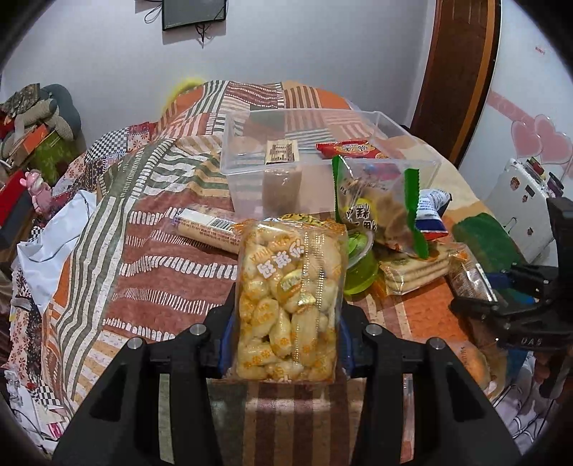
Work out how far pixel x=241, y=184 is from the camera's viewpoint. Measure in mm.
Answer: 199 millimeters from the camera.
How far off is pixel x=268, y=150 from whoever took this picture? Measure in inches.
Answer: It's roughly 9.4 inches from the lens.
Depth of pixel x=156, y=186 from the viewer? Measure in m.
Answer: 0.266 meters.
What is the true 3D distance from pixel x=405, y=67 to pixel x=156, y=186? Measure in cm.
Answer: The distance is about 235.3 centimeters.
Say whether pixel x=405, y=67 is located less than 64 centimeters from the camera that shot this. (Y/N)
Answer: N
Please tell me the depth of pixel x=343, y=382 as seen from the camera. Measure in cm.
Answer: 12.3 centimeters.
